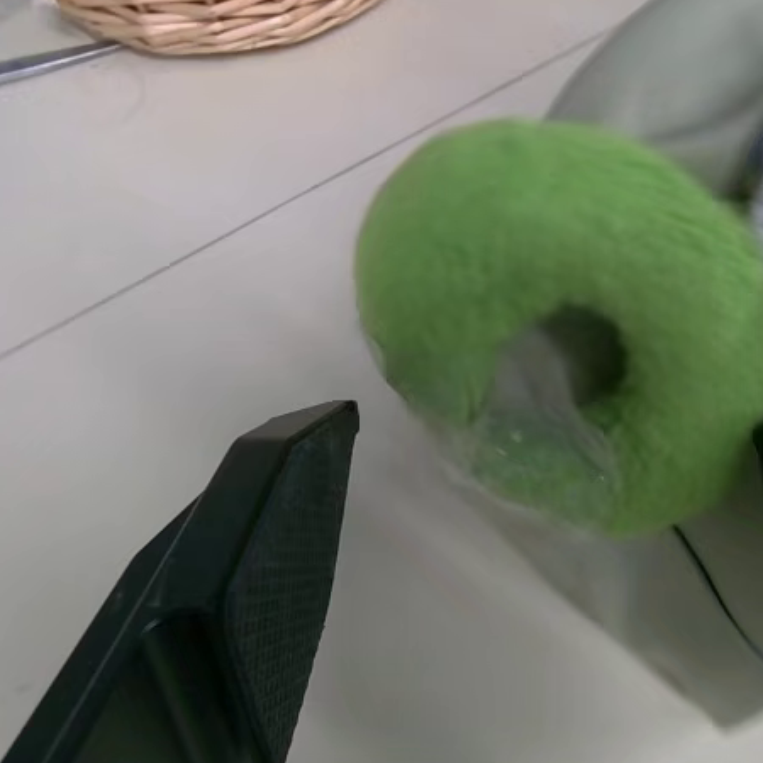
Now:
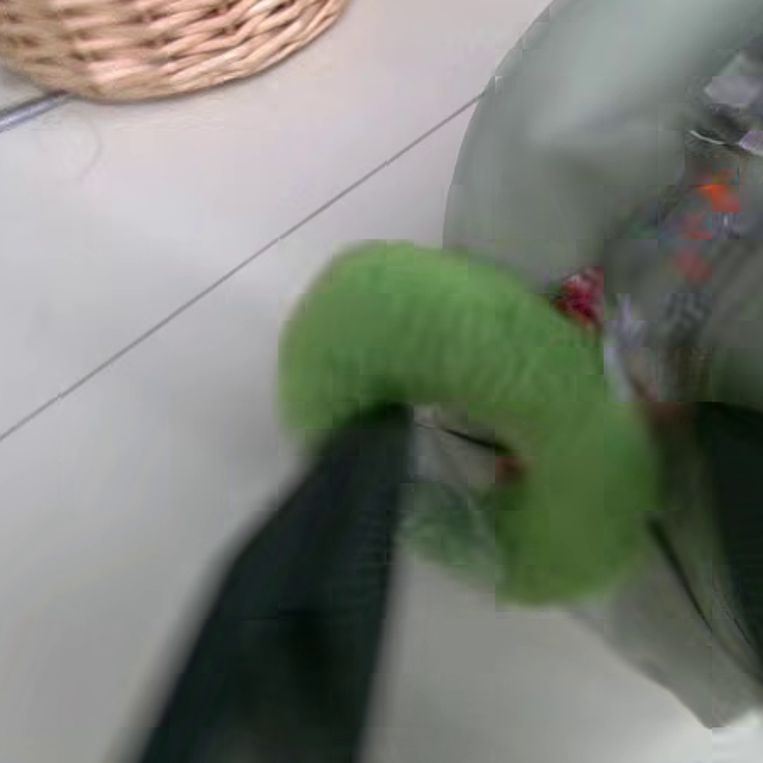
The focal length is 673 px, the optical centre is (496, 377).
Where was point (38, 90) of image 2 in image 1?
[90, 37]
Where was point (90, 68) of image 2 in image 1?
[142, 20]
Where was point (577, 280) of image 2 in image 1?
moved
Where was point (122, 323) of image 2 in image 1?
[144, 255]
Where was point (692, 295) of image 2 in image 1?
moved
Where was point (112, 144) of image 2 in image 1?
[154, 94]
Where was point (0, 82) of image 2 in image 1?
[56, 26]
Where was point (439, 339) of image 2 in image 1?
moved
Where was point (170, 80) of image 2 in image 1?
[215, 39]
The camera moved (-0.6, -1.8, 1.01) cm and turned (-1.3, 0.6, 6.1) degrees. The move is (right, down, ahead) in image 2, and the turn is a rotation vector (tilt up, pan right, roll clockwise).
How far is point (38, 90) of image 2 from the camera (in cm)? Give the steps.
Match in image 1: (90, 37)
Lens distortion: too large to triangulate
Depth by eye ~ 32.1 cm
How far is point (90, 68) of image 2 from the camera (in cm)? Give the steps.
Match in image 1: (142, 20)
Lens distortion: too large to triangulate
Depth by eye ~ 29.7 cm
